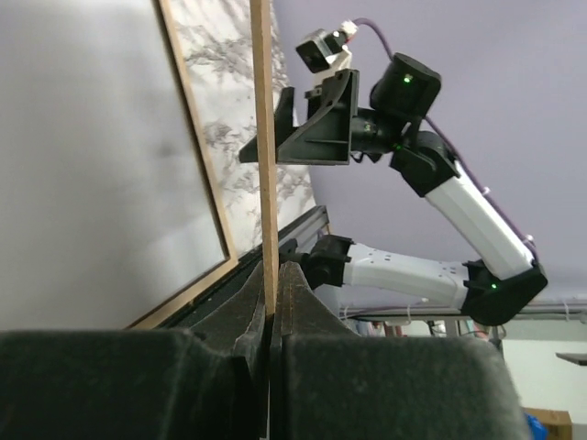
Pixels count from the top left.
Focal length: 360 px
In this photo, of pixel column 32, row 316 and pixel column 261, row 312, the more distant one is pixel column 32, row 316.
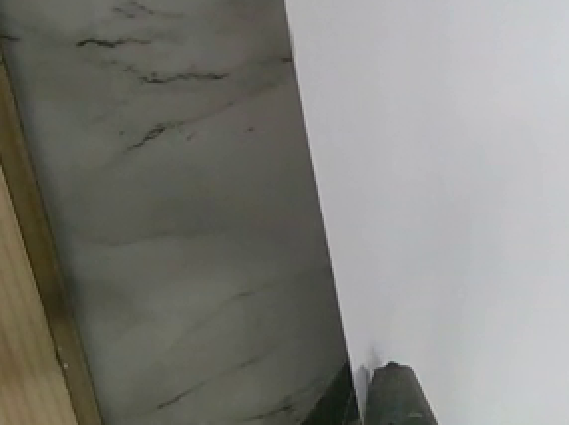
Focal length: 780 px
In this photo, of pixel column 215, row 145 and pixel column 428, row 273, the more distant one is pixel column 428, row 273.
